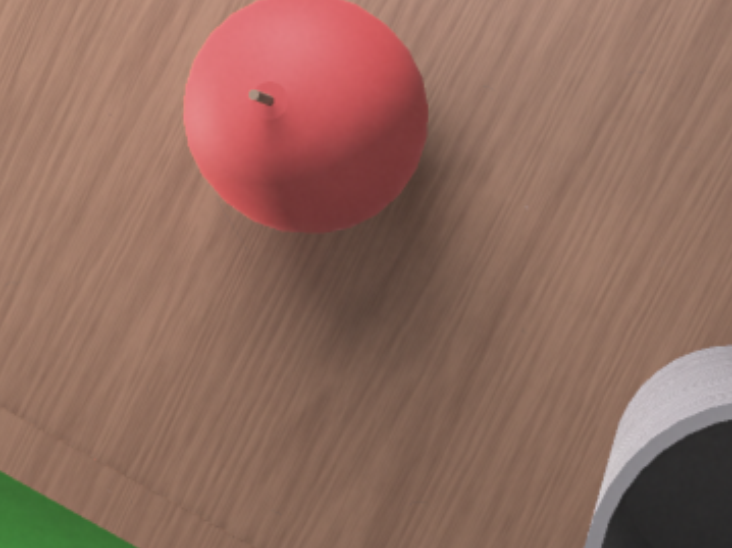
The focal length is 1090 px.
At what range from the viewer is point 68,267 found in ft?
1.151

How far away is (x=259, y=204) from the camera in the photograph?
0.930 feet

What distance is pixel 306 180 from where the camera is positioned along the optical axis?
10.81 inches

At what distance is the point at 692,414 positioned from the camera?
19.5cm

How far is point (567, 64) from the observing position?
30.8 cm
